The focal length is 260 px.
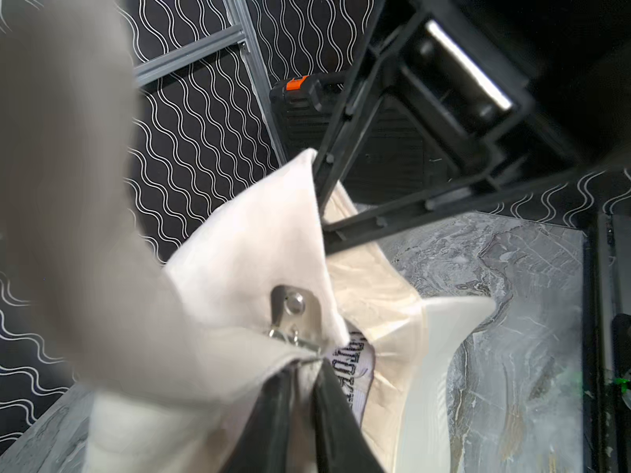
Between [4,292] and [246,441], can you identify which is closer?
[246,441]

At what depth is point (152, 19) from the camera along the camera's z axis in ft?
1.61

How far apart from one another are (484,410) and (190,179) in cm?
67.4

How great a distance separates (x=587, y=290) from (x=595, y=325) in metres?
0.06

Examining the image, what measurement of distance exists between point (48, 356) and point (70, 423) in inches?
4.91

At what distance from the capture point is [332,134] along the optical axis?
84 millimetres

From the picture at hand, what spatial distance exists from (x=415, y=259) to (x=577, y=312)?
0.22 meters

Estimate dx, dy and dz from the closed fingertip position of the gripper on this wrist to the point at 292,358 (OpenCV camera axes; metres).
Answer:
(-0.003, -0.011, -0.016)

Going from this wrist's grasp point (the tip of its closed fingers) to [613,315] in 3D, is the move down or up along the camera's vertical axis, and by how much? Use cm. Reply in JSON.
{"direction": "down", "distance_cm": 5.3}

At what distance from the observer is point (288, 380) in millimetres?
84

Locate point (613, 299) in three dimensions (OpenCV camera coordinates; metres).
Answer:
(0.413, 0.081, 0.393)

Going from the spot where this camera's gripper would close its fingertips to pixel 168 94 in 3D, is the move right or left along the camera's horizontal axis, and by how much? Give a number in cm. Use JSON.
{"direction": "left", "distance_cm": 31.7}

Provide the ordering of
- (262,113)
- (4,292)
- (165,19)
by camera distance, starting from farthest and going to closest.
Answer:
(262,113) > (165,19) > (4,292)

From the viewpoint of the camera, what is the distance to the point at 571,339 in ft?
1.23

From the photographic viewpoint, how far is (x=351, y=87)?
0.245 ft

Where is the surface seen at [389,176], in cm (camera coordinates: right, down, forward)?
(15.8, -12.3, 57.2)

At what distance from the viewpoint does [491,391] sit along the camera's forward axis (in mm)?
354

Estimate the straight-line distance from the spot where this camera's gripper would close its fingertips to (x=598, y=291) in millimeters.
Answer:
515

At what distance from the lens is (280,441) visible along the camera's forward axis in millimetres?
65

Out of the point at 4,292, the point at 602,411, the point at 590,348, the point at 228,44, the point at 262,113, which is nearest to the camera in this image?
the point at 602,411

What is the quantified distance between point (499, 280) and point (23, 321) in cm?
81.3

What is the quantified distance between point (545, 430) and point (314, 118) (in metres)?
0.56

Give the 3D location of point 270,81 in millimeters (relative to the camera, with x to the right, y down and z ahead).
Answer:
(-128, -408, 714)

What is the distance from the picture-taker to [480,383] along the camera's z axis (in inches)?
14.27

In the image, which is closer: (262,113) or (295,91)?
(295,91)

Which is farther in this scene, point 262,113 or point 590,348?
point 262,113

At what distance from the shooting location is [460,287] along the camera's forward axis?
0.46 metres
